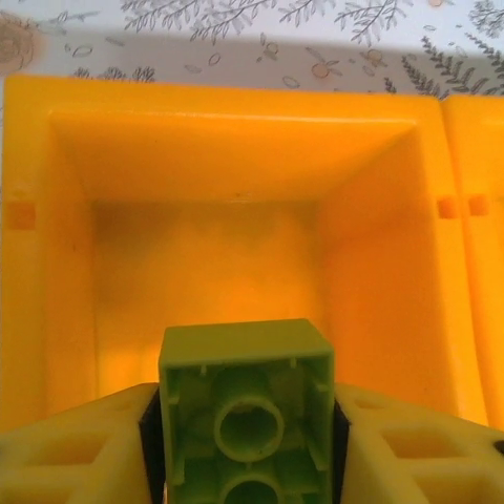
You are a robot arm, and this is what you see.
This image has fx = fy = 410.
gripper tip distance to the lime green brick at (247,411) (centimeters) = 1.3
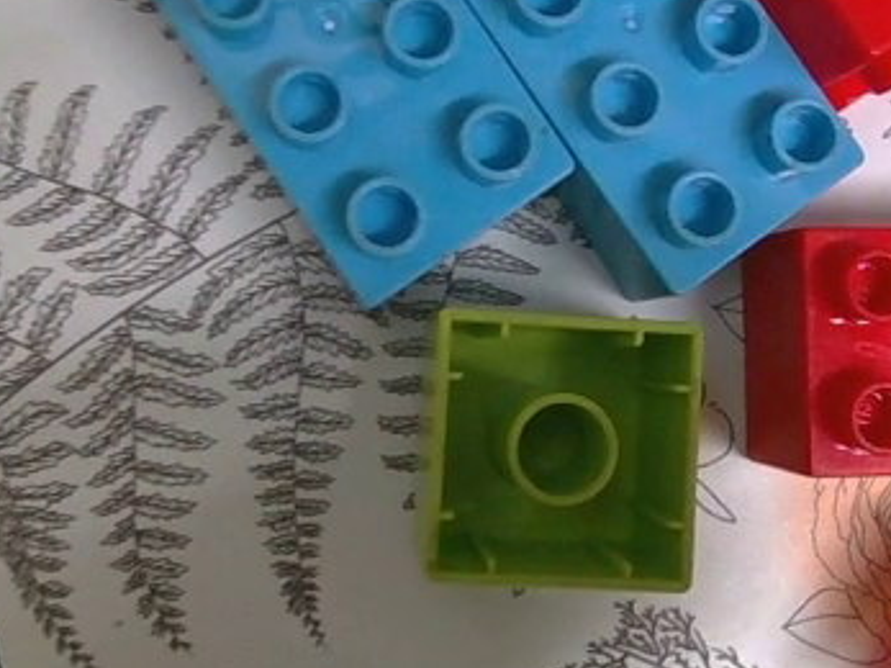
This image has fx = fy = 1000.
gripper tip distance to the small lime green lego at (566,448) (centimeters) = 4.1
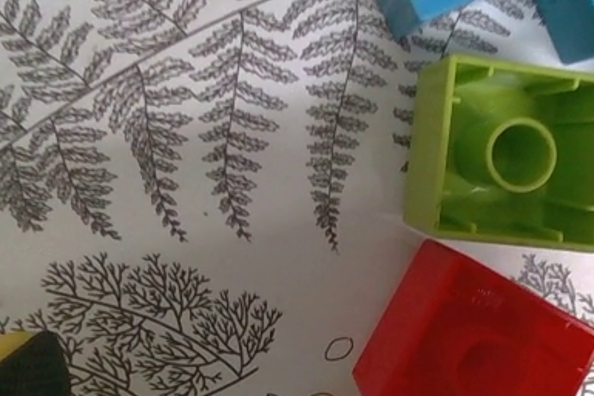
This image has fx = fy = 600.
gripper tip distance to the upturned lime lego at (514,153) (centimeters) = 5.3
